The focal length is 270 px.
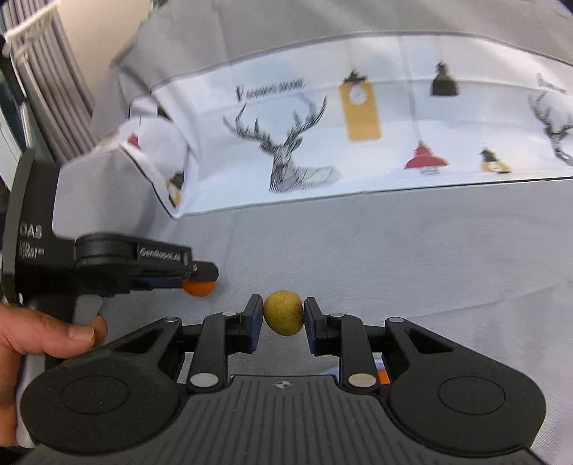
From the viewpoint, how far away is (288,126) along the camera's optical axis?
47.2 centimetres

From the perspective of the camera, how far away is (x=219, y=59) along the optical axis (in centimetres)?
41.6

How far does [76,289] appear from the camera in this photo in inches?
5.63

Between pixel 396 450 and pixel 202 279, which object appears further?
pixel 202 279

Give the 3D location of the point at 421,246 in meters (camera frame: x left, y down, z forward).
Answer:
(-0.169, 0.008, 0.301)

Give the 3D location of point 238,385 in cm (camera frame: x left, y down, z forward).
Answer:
(1.1, 3.4, 5.6)

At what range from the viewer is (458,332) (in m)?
0.216

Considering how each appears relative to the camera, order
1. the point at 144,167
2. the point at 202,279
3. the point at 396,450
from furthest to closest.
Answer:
the point at 144,167 > the point at 202,279 > the point at 396,450

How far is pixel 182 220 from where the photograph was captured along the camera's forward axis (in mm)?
464

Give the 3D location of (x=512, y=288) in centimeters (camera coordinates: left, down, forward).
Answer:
(-26.1, 5.5, 22.0)

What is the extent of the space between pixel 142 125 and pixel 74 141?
49.7 cm

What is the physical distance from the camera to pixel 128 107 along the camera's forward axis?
19.69 inches

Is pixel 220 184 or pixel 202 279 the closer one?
pixel 202 279

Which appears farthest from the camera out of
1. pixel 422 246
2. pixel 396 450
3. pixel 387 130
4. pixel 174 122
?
pixel 174 122

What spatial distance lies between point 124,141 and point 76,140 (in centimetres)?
55.0

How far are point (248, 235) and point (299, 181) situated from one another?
13.8 cm

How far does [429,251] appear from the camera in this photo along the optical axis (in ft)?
0.959

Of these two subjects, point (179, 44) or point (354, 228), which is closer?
point (354, 228)

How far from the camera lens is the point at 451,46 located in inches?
12.26

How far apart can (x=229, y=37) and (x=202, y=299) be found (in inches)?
18.39

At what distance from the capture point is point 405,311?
253 mm

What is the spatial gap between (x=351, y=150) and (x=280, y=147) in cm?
13.2

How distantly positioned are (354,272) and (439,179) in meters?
0.227
